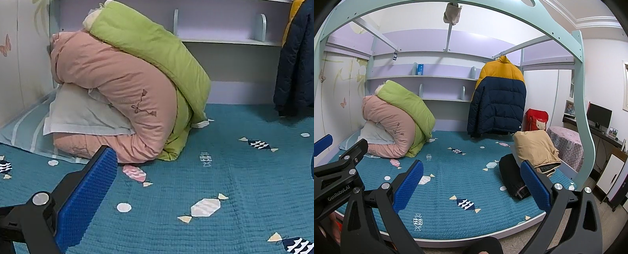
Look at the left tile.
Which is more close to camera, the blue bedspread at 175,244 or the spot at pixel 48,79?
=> The blue bedspread at 175,244.
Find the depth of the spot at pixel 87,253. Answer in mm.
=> Approx. 515 mm.
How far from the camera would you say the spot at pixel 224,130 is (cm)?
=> Approx. 107.0 cm.
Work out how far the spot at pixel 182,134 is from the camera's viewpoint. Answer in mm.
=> Approx. 966 mm.
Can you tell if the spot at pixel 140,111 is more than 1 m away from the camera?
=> No.
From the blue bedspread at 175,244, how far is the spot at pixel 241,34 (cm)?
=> Approx. 104.6 cm.
